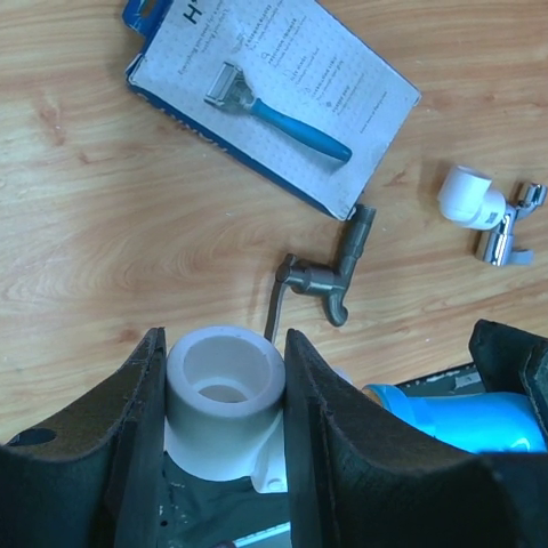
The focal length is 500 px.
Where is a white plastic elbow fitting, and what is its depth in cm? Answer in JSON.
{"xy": [472, 202], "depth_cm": 40.8}
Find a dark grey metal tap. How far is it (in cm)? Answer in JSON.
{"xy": [320, 280], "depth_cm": 40.4}
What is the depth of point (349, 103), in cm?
36.2
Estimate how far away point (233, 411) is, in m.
0.123
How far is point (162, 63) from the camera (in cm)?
31.7
